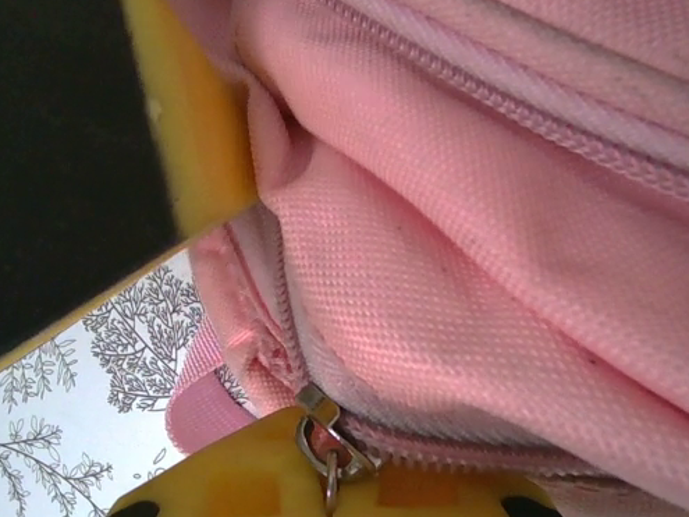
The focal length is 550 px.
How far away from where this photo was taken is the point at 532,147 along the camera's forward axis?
0.078 meters

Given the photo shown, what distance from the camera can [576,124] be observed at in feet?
0.246

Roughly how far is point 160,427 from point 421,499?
13.9 cm

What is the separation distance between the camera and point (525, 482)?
0.068 m

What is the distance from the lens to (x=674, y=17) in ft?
0.237

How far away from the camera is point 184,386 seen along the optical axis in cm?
17.9

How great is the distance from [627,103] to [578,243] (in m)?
0.020

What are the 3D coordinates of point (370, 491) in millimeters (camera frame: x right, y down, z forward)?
(3, 28, 67)

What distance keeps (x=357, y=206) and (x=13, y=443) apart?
0.638 ft

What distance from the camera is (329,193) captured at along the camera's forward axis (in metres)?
0.085

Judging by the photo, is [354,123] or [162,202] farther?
[354,123]

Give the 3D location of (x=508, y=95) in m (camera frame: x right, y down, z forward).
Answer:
(0.024, -0.024, 0.078)

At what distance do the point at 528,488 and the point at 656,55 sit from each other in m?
0.058

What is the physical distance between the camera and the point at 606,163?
75mm

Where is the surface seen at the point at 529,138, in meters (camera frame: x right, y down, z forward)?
(0.027, -0.017, 0.078)

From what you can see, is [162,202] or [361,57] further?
[361,57]

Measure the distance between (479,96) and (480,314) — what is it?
0.032 m

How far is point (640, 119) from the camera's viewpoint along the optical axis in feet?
0.238

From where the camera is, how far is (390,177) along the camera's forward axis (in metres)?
0.082

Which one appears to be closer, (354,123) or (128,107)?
(128,107)
